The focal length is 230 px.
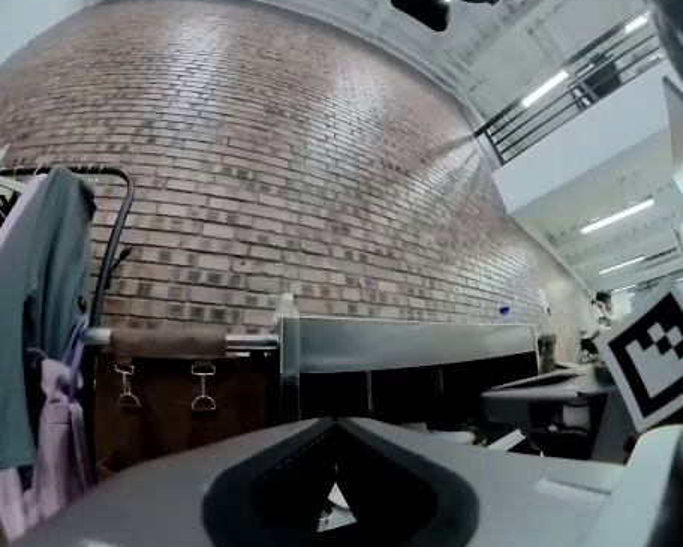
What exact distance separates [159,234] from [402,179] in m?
1.34

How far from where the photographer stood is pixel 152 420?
0.20 meters

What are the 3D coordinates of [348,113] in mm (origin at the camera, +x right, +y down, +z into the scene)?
(50, -1119, 1446)

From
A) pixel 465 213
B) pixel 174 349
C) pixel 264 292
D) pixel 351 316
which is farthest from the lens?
pixel 465 213

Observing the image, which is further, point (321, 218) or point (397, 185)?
point (397, 185)

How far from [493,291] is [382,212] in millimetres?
1079

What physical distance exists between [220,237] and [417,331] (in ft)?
2.35

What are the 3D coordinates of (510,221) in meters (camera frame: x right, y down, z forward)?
(1.933, -0.663, 2.295)

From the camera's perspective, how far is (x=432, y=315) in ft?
3.61

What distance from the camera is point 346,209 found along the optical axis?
1.08 m

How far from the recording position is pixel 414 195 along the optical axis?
1.41 meters

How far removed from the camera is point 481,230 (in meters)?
1.76

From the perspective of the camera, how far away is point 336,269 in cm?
92.6

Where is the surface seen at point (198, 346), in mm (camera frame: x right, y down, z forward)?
(-176, 85, 237)

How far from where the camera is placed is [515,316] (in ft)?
5.33

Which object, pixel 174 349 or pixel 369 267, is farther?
pixel 369 267

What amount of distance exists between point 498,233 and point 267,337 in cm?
236.7

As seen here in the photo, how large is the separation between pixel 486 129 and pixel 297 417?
13.475 ft

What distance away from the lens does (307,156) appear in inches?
43.11

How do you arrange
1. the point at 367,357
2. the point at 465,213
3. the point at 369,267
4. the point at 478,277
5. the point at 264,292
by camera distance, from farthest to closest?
the point at 465,213 → the point at 478,277 → the point at 369,267 → the point at 264,292 → the point at 367,357

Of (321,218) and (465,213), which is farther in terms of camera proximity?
(465,213)

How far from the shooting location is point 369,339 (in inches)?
12.83

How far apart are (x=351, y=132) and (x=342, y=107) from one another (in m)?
0.29
